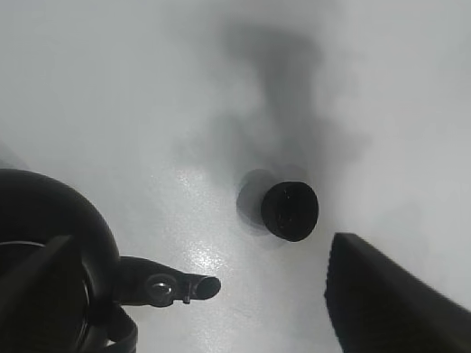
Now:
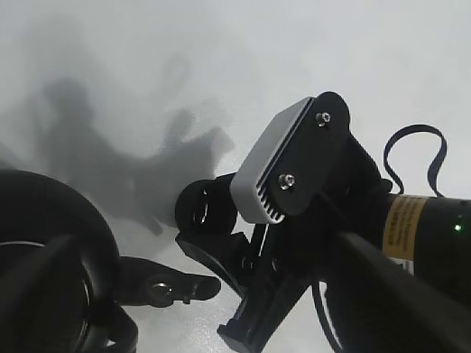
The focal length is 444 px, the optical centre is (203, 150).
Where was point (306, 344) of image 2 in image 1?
[307, 344]
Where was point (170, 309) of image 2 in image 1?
[170, 308]
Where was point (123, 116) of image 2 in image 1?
[123, 115]
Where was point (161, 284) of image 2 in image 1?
[161, 284]
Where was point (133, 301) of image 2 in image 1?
[133, 300]
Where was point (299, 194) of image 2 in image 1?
moved
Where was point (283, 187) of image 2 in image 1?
moved
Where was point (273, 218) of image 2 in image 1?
moved
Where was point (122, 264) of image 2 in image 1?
[122, 263]
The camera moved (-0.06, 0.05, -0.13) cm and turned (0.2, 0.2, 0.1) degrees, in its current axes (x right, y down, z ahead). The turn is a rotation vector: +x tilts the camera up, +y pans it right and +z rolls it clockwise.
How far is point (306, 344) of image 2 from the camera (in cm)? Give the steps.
In image 1: (307, 344)
Lens distortion: small
Corrected for the turn = (307, 344) rotated by (-0.2, -0.2, -0.1) degrees = (306, 346)
Parallax in y = 346 - 344 = 2 px, too small to triangulate
Depth: about 39.8 cm
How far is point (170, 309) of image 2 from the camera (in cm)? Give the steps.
In image 1: (170, 308)
Lens distortion: small
Corrected for the turn = (170, 308) rotated by (-0.2, -0.2, -0.1) degrees = (169, 310)
Parallax in x = 169 - 170 = -1 px, too small to triangulate
Depth: about 33.9 cm
